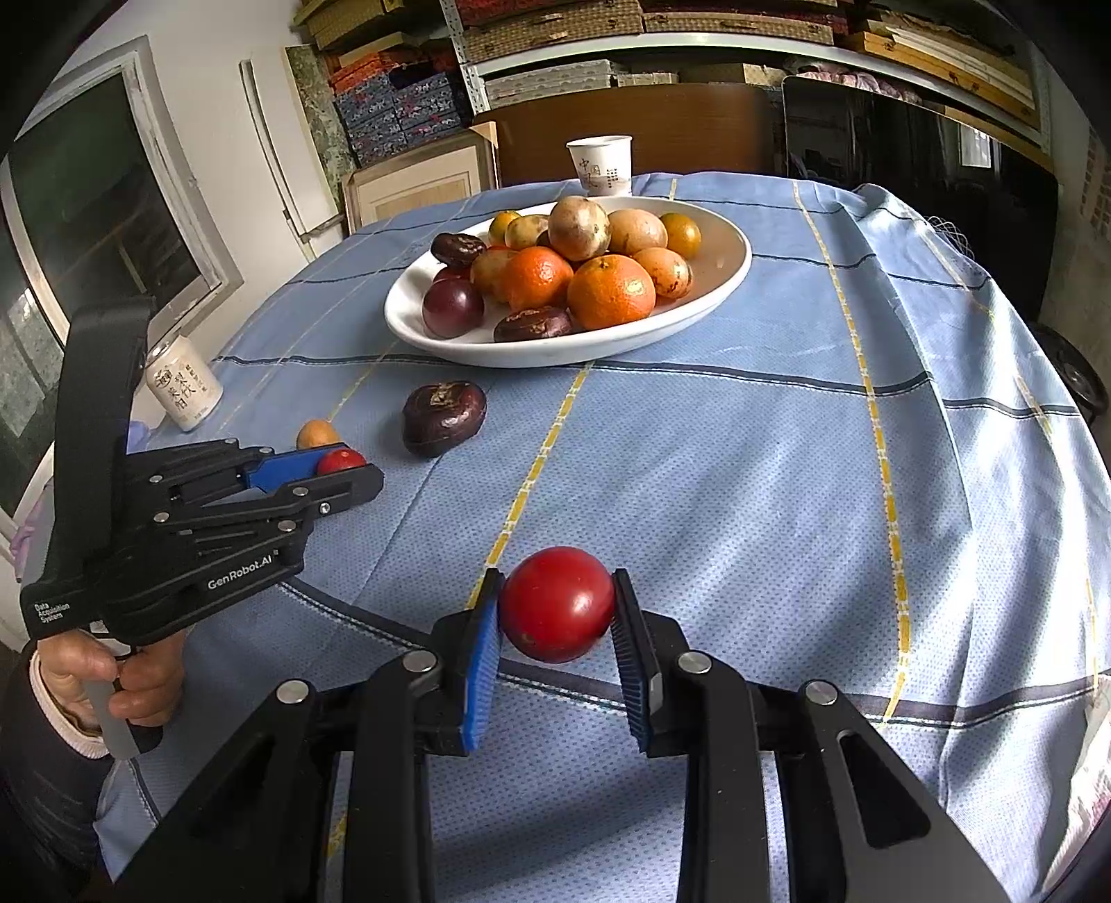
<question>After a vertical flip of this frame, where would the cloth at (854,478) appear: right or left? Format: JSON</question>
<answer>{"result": "right"}</answer>
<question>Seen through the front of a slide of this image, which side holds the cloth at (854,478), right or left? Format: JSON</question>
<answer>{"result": "right"}</answer>
